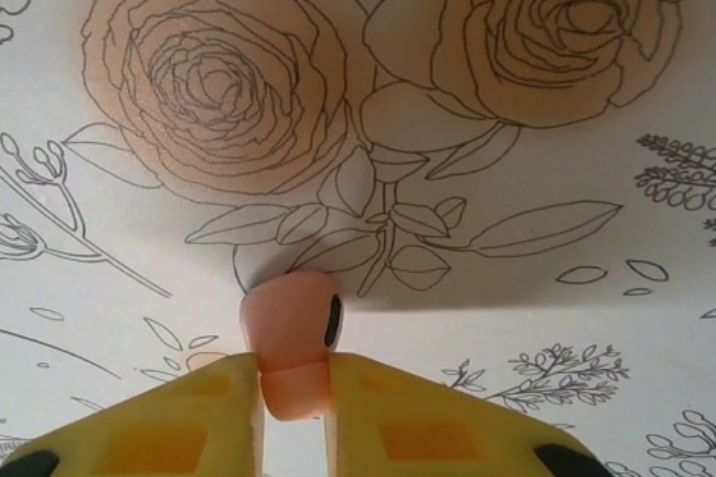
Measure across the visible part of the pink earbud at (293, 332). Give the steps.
Physical size ≈ 2.2 cm
Endpoints: (284, 274), (308, 417)
Apparent size = √((308 − 284)² + (417 − 274)²) = 145 px
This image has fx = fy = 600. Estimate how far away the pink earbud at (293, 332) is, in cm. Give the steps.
Depth = focal length × physical size ÷ apparent size = 600 × 2.2 ÷ 145 = 9.1 cm
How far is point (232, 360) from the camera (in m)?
0.087
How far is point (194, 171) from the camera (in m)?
0.089
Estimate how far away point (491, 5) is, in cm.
6.7
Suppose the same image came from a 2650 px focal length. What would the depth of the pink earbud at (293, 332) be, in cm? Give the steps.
Depth = focal length × physical size ÷ apparent size = 2650 × 2.2 ÷ 145 = 40.2 cm
